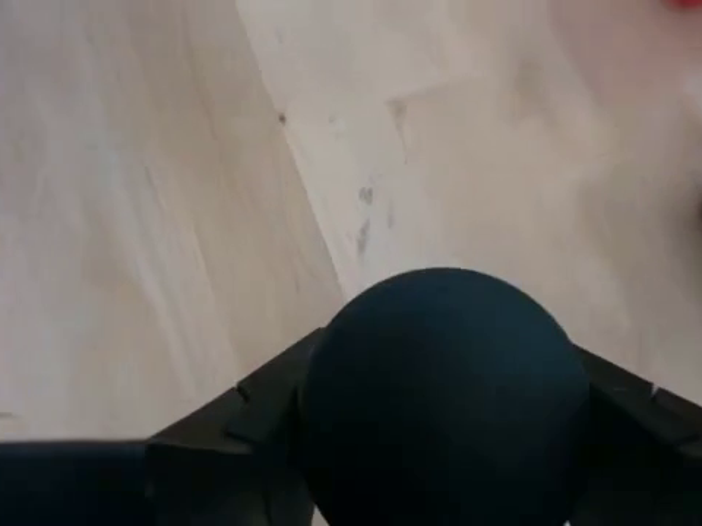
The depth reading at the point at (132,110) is 20.4 centimetres.
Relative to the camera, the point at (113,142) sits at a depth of 20.1 centimetres.
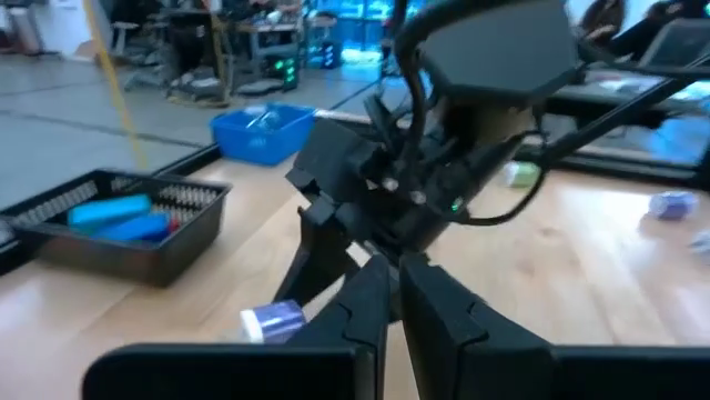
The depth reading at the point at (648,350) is 3.6 centimetres.
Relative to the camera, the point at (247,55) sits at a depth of 409.7 centimetres.
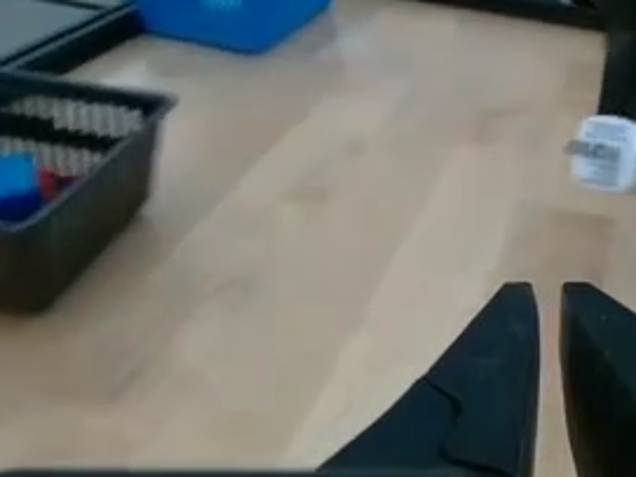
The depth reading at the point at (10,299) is 31.7 centimetres.
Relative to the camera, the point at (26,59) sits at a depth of 48.4 centimetres.
